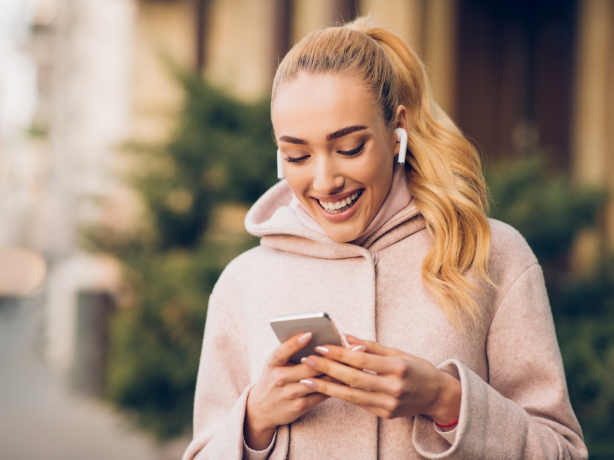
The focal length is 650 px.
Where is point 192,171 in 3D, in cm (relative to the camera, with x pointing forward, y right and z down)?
(413, -72, -37)

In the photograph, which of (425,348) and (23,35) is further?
(23,35)

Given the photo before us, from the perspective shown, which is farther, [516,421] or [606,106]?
[606,106]

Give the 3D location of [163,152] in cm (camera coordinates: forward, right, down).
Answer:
(421, -92, -50)

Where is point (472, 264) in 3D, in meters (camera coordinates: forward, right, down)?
(1.57, 0.40, 0.08)

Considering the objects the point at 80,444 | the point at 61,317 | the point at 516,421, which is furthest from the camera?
the point at 61,317

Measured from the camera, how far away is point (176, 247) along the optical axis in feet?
14.5

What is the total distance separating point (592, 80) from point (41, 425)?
556cm

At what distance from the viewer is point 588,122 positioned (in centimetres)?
567

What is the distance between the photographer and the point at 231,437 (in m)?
1.52

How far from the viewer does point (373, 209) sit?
1577 mm

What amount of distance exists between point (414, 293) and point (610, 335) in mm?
1828

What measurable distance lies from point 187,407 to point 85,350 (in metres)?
2.65

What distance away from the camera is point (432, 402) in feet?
4.44

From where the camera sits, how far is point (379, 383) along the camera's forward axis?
126 cm

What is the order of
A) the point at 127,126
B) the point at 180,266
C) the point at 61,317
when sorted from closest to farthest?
1. the point at 180,266
2. the point at 127,126
3. the point at 61,317

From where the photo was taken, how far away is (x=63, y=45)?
9761 mm

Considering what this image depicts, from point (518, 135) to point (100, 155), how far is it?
14.1 ft

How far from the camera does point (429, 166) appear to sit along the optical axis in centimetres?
168

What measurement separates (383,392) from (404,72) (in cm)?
87

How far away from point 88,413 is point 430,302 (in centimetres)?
518

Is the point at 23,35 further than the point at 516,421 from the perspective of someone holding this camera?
Yes

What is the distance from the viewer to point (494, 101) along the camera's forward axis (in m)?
5.99
